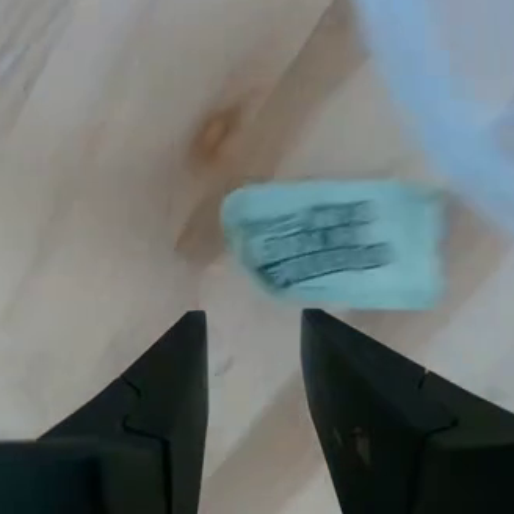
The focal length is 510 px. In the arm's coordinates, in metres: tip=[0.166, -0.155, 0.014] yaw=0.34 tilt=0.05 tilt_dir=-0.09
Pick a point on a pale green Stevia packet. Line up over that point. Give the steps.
Pale green Stevia packet: at (334, 243)
Going straight down, the gripper lands at: (240, 284)
Gap right in the picture ≈ 0.021 m
Gap up in the picture ≈ 0.013 m
Picture right, in the arm's axes = (cos(yaw), sin(yaw)) = (cos(0.34), sin(0.34)) = (0.943, 0.333)
Picture up, in the arm's axes = (-sin(yaw), cos(yaw)) = (-0.333, 0.943)
Move = gap right × picture right + gap up × picture up = 0.021 × (0.943, 0.333) + 0.013 × (-0.333, 0.943) = (0.015, 0.019) m
New position = tip + move = (0.166, -0.155) + (0.015, 0.019) = (0.181, -0.136) m
Distance to move = √(0.015² + 0.019²) = 0.024 m
Lined up before moving (within 0.02 m)? 0.024 ≥ 0.02, so no
